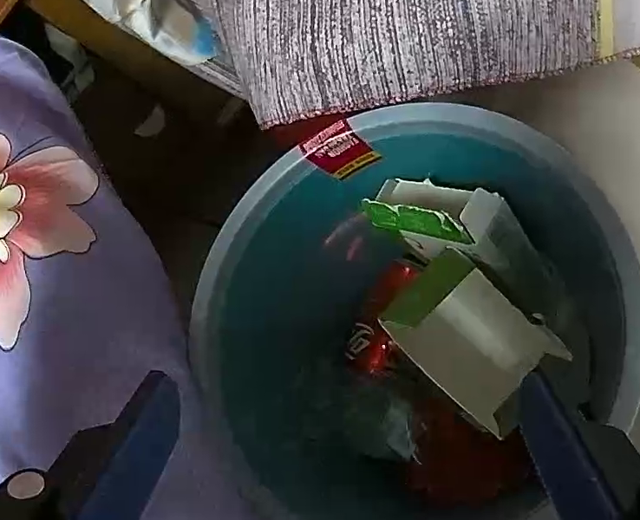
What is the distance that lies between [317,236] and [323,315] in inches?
2.72

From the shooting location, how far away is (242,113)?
2.410 ft

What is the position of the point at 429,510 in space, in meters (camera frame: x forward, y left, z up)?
(0.285, -0.063, -0.148)

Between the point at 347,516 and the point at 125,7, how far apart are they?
1.459 feet

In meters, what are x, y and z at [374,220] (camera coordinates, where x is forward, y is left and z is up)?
(0.316, -0.032, 0.024)

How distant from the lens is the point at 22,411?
252 mm

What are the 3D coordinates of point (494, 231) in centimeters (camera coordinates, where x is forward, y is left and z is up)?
(27.8, -9.4, 1.5)

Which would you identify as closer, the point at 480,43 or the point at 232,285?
the point at 480,43

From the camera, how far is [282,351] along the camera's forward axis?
1.121 ft

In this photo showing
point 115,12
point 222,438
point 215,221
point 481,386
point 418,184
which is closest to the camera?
point 222,438

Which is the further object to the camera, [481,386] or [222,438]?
[481,386]

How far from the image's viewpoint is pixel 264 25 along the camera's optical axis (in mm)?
292

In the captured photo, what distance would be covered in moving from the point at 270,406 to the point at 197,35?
361mm

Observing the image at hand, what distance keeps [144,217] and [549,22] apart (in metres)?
0.59

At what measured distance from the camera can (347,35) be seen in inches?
10.55

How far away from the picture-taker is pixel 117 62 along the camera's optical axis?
563mm

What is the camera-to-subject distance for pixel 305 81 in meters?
0.28

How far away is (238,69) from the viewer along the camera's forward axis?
0.32m

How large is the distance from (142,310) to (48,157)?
147 mm

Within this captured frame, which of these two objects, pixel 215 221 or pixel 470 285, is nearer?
pixel 470 285

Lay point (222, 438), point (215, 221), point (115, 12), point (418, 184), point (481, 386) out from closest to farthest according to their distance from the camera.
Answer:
point (222, 438) < point (481, 386) < point (418, 184) < point (115, 12) < point (215, 221)

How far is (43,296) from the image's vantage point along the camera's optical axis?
25.4cm

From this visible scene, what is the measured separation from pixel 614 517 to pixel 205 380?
228 mm
